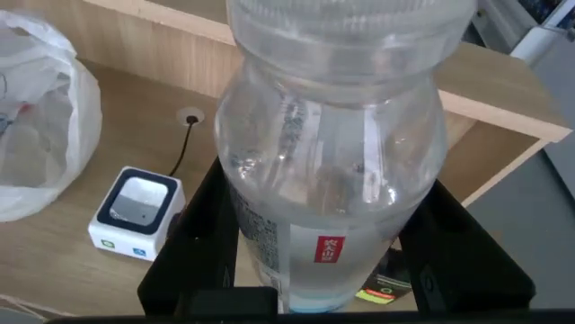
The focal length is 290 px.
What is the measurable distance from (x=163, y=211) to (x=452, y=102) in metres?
0.454

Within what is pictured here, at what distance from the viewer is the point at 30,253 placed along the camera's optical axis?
1.354 feet

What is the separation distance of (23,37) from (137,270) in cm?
45.5

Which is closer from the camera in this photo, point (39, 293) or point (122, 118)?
point (39, 293)

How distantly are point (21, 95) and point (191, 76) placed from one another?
0.322 metres

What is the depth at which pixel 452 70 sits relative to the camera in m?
0.469

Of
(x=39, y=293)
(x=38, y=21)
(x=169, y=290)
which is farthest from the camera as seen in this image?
(x=38, y=21)

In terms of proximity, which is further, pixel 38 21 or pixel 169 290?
pixel 38 21

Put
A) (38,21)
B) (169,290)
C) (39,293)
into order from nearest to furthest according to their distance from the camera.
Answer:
(169,290)
(39,293)
(38,21)

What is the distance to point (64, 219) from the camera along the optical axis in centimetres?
45.1

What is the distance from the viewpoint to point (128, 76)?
2.272ft

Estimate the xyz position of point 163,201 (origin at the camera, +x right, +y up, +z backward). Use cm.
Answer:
(-18.6, -6.1, -44.1)

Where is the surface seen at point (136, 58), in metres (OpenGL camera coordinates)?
(-0.341, 0.232, -0.661)

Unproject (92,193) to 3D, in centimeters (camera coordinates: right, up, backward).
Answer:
(-32.6, -5.6, -48.9)

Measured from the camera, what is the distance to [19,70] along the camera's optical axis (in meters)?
0.537

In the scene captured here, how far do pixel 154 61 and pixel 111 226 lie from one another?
0.408 meters

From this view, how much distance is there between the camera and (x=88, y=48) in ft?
2.185

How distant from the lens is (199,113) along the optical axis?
67.2cm

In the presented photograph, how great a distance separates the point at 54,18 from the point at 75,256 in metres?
0.525

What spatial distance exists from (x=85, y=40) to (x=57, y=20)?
6.0cm

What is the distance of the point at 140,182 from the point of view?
450 mm

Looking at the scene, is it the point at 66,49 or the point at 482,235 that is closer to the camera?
the point at 482,235

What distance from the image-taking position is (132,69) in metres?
0.688
